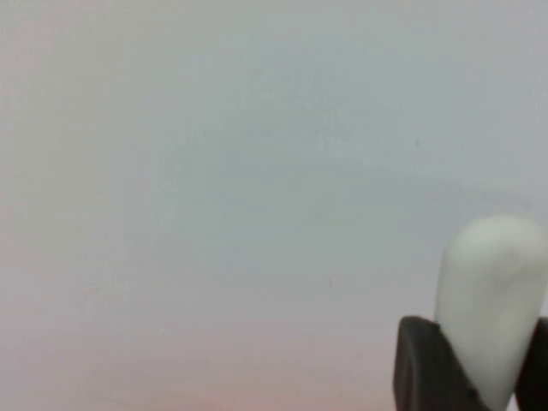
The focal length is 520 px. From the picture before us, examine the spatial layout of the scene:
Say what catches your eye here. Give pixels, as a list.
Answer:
- knife (490,291)

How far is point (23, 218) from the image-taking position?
39.6 cm

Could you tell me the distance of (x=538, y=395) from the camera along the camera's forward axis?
4.32 inches

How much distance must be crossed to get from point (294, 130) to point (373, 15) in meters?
0.073

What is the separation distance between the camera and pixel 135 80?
0.328 m

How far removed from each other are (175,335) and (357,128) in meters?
0.200

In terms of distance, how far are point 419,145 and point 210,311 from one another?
0.179 m

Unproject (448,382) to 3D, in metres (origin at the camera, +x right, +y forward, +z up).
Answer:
(0.029, 0.088, -0.028)

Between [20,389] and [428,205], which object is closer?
[428,205]

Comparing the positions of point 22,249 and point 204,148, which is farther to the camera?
point 22,249

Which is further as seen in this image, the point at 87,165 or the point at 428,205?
the point at 87,165

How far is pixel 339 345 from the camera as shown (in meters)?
0.335

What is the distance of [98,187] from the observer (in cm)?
35.9

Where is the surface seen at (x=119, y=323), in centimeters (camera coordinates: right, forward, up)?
(-11.5, 39.3, -8.0)

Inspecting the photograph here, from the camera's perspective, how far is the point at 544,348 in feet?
0.352

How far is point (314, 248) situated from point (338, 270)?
2.0 cm

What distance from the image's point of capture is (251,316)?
0.352 meters

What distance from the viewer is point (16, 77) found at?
0.359m
